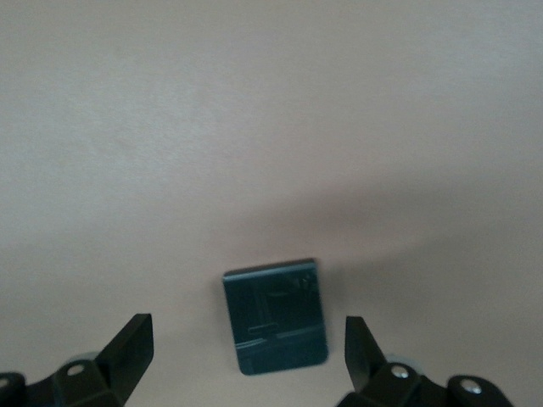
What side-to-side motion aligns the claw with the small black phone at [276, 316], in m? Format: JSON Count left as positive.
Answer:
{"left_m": -0.013}
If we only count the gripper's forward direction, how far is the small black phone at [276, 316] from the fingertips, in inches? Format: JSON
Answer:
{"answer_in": 3.2}
